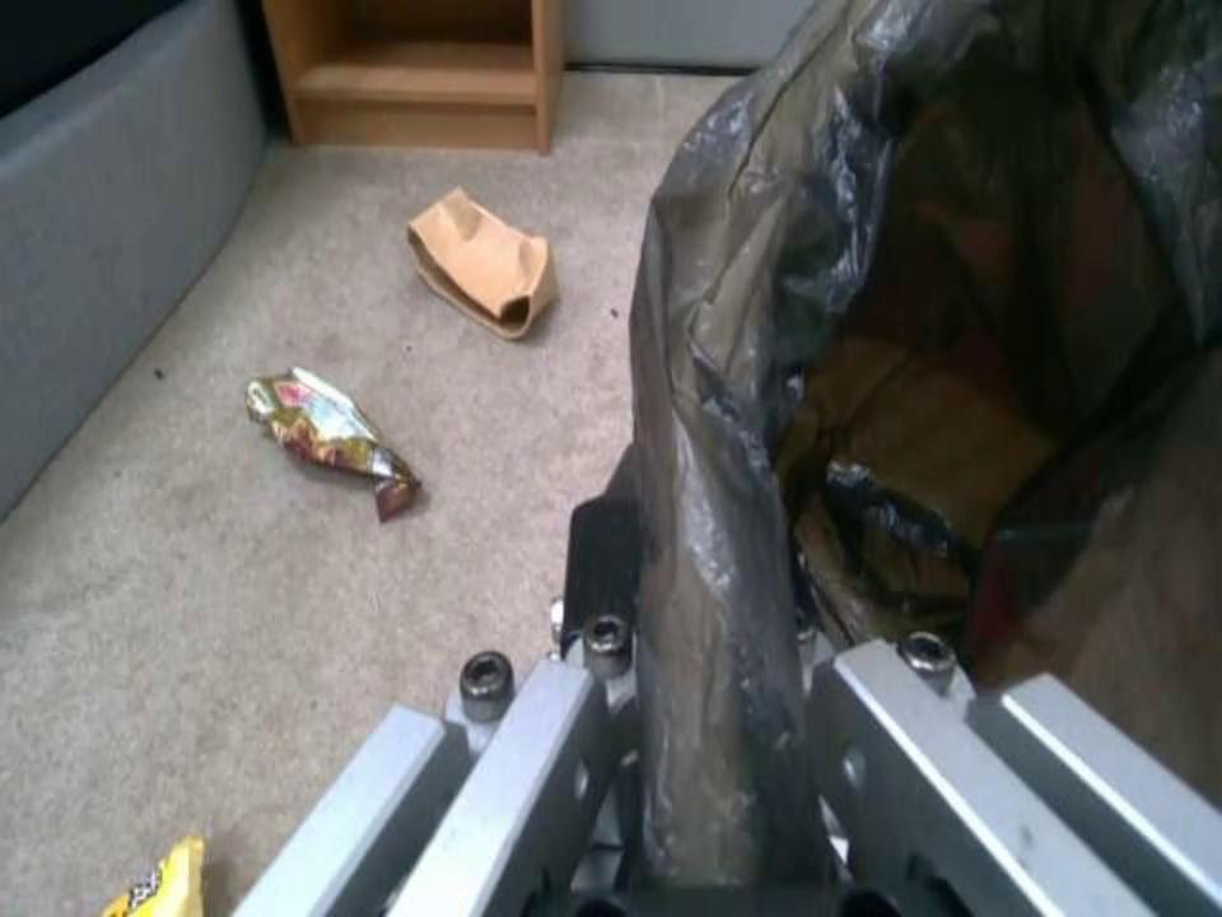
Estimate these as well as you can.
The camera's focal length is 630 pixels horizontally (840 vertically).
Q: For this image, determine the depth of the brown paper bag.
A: Roughly 0.695 meters.
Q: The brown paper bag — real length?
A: Around 0.183 meters, longest side.
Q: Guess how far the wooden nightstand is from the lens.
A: Approximately 1.014 meters.
